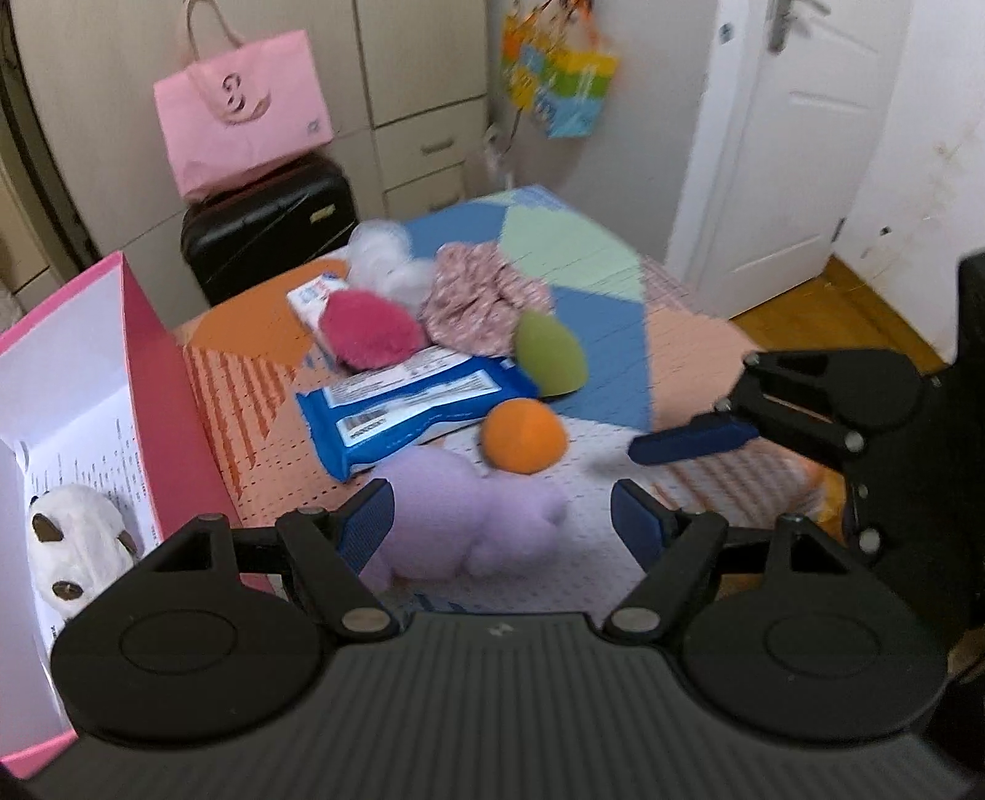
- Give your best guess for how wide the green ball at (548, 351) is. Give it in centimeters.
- approx. 3.7 cm
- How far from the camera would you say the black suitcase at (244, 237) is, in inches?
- approx. 28.4 in
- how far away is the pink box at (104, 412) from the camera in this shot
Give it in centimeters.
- approx. 27.2 cm
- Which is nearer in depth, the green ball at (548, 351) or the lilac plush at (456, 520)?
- the lilac plush
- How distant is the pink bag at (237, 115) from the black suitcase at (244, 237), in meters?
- approx. 0.239 m
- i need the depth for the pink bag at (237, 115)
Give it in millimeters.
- approx. 640 mm
